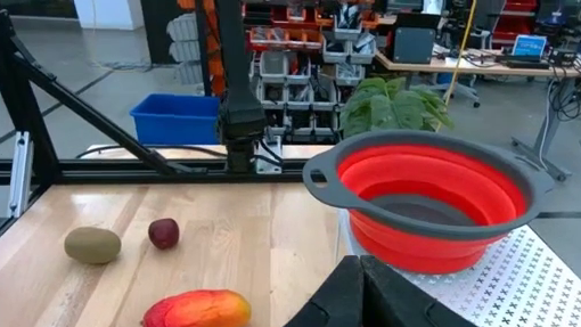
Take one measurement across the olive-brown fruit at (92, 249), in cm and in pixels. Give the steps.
Physical size ≈ 5.2 cm
Opposite edges: (92, 227), (92, 263)
Size in pixels = 263 - 227 = 36 px
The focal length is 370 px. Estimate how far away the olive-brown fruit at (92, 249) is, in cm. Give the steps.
Distance = focal length × physical size / size in pixels = 370 × 5.2 / 36 = 53.4 cm
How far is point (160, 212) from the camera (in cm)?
64.8
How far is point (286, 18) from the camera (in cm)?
216.5
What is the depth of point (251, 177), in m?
0.75
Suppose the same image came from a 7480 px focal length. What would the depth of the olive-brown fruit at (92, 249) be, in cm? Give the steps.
Distance = focal length × physical size / size in pixels = 7480 × 5.2 / 36 = 1080.4 cm
